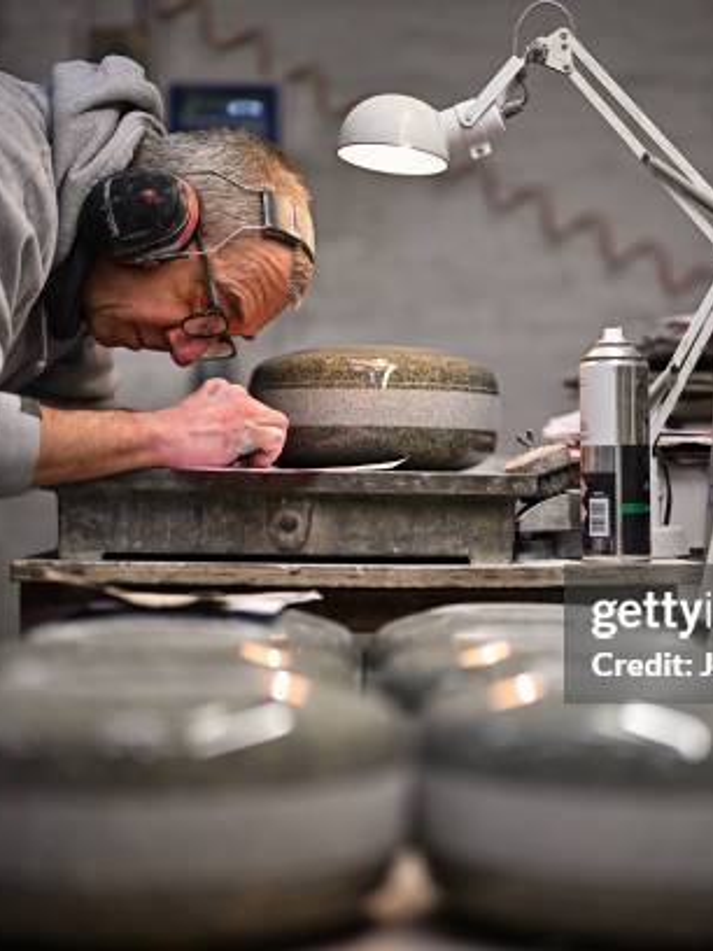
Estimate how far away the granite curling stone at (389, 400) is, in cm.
181.1
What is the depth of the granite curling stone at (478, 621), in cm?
105.2
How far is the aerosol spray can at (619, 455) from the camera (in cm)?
174.4
